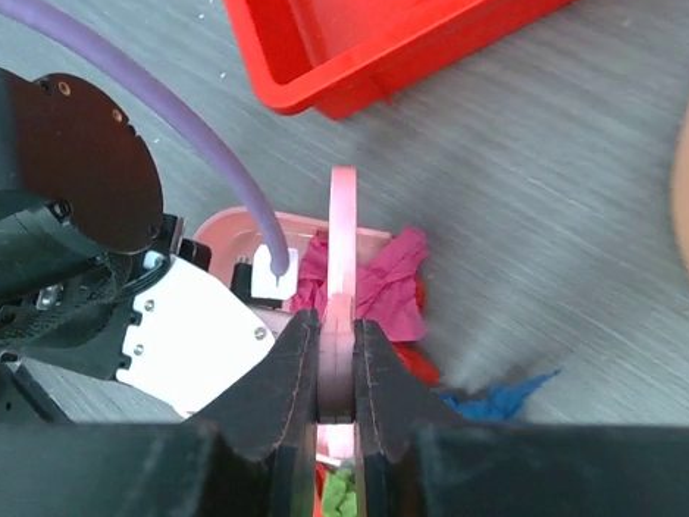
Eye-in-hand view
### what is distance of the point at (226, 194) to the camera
16.3in

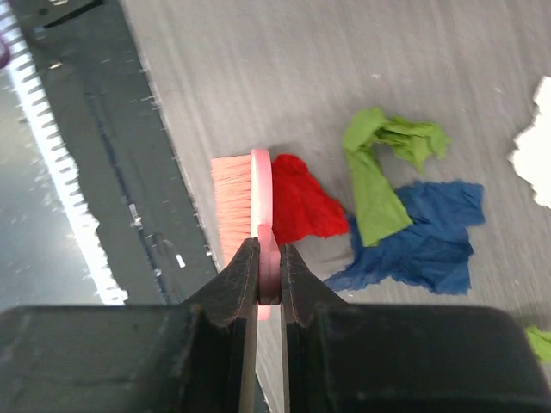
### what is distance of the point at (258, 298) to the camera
4.6in

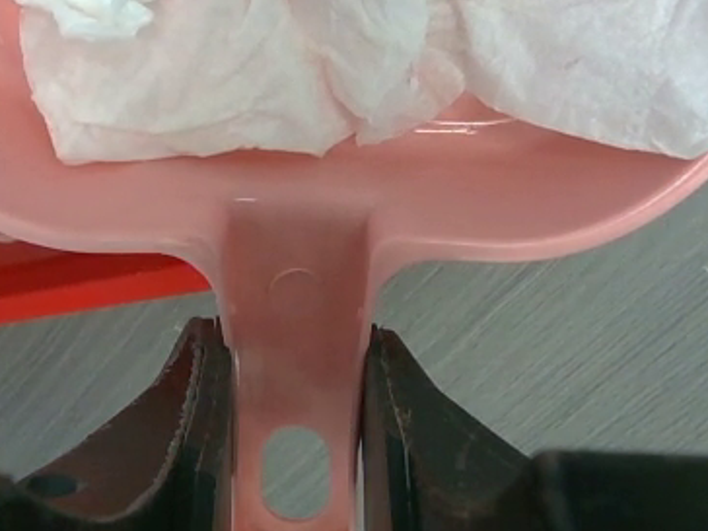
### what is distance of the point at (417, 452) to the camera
3.4in

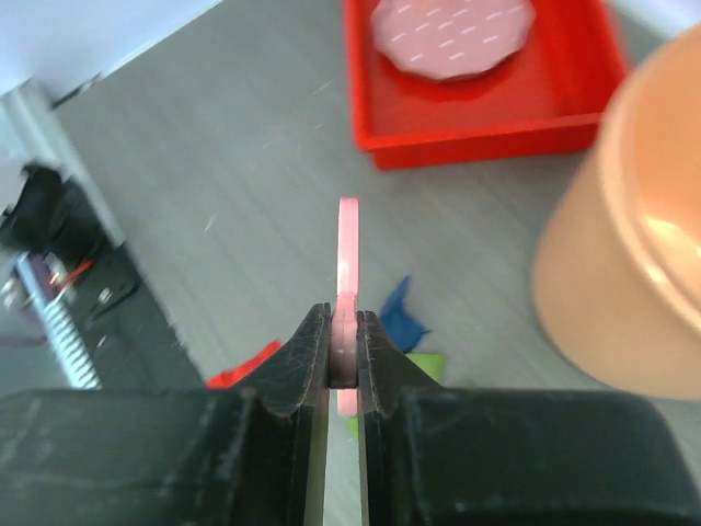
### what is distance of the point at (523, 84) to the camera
21.1in

